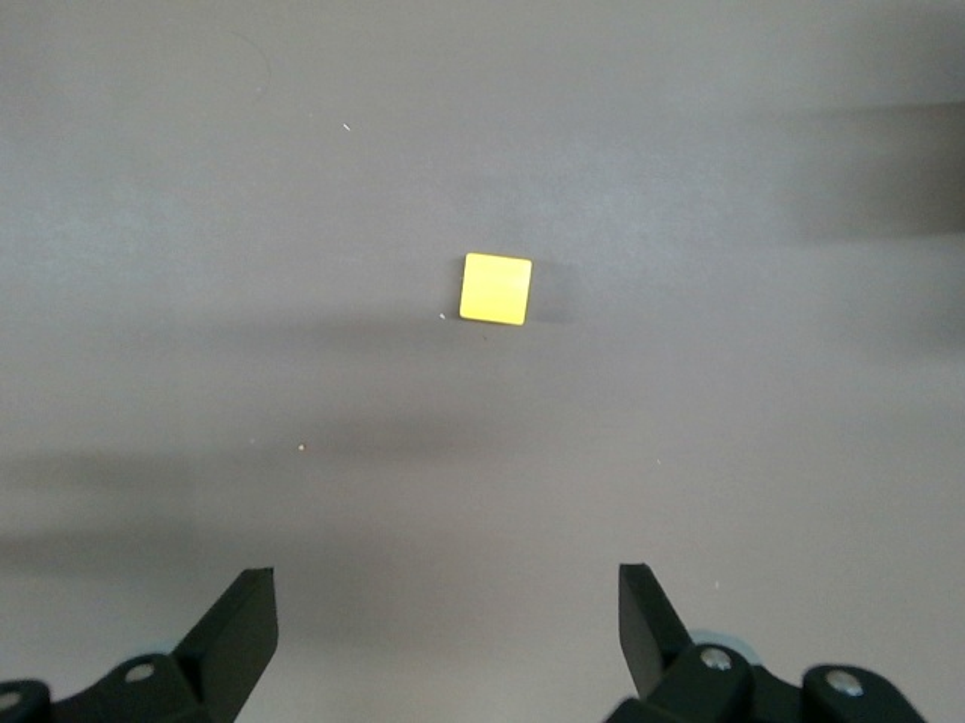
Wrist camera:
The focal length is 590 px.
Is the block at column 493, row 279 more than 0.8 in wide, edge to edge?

yes

